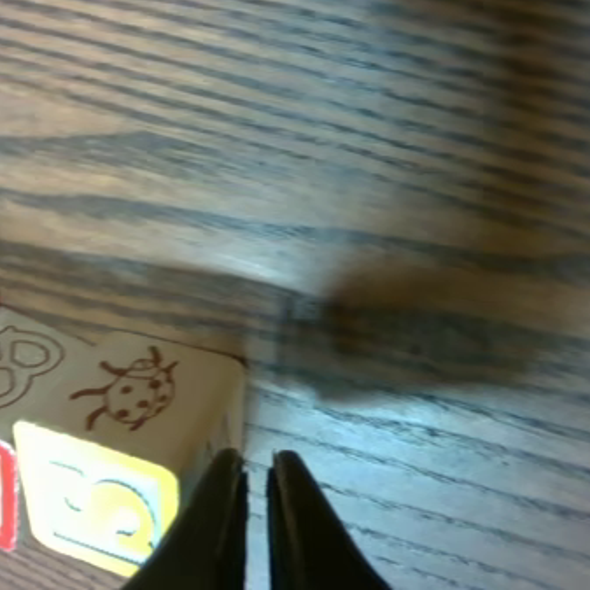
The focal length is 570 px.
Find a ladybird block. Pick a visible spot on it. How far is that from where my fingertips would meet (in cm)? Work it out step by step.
Where the fingertips would meet: at (253, 481), depth ≈ 9.5 cm
Ladybird block: at (121, 442), depth ≈ 9.0 cm
Ahead = object depth - fingertip depth = 9.0 - 9.5 = -0.5 cm
Right of the fingertips ≈ -2.1 cm
Down from the fingertips ≈ -0.8 cm
Total distance = sqrt(ahead^2 + right^2 + down^2) = sqrt((-0.5)^2 + (-2.1)^2 + (-0.8)^2) = 2.3 cm
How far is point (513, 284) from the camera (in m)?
0.086
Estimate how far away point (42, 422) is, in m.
0.091
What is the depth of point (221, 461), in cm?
8.6
